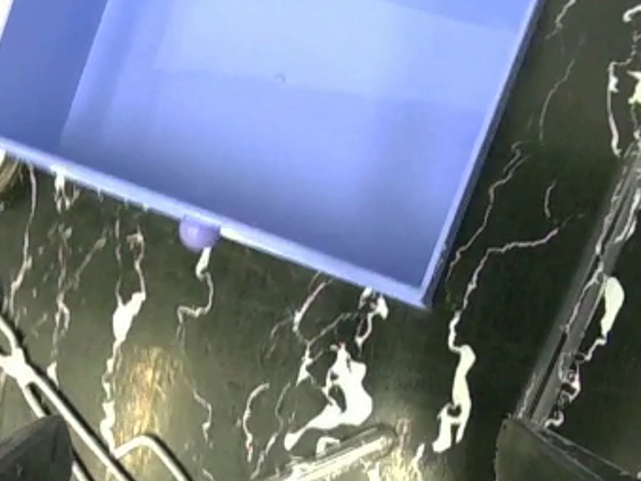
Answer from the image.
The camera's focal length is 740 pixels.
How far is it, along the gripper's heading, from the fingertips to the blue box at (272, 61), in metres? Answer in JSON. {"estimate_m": 0.268}
